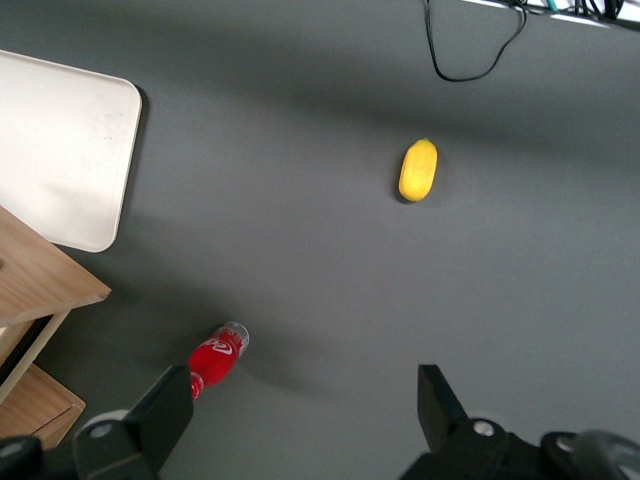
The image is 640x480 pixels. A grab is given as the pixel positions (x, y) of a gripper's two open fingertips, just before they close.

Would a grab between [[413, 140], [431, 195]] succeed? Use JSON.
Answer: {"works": true}

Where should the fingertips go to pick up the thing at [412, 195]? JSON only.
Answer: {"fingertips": [[394, 167], [437, 176]]}

